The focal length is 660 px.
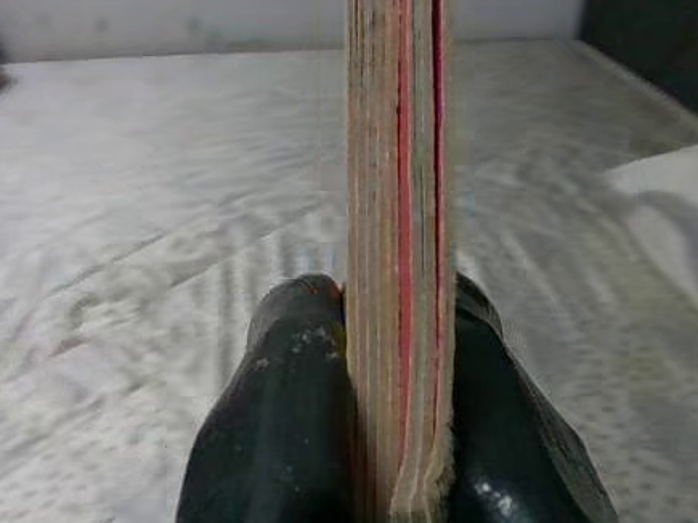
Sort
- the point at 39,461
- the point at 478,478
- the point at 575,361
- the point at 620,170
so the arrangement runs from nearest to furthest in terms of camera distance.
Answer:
the point at 478,478, the point at 39,461, the point at 575,361, the point at 620,170

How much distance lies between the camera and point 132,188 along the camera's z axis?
0.872 metres

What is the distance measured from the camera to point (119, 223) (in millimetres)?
804

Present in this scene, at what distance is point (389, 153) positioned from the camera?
6.6cm

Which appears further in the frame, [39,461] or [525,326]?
[525,326]

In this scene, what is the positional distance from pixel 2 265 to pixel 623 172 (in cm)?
72.9

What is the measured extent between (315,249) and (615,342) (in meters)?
0.333

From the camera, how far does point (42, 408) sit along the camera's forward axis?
1.825 ft

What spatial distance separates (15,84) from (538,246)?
998 mm

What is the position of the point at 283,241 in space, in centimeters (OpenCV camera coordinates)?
(-7.8, -2.3, 77.2)

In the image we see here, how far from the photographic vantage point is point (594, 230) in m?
0.807

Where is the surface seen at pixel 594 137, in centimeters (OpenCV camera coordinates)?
(37.6, -19.1, 102.0)

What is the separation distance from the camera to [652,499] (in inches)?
19.40

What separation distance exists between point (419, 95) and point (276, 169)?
2.854ft

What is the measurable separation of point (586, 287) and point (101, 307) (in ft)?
1.683

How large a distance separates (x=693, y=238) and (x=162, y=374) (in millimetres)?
539

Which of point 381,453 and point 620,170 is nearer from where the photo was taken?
point 381,453

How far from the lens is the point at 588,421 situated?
0.555 meters

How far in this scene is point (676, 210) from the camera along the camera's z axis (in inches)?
27.47

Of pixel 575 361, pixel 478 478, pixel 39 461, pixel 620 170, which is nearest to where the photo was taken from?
pixel 478 478

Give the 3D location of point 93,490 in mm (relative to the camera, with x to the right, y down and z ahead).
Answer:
(-195, 175, 491)

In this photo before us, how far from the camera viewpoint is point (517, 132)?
3.396 ft

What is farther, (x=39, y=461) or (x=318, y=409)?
(x=39, y=461)
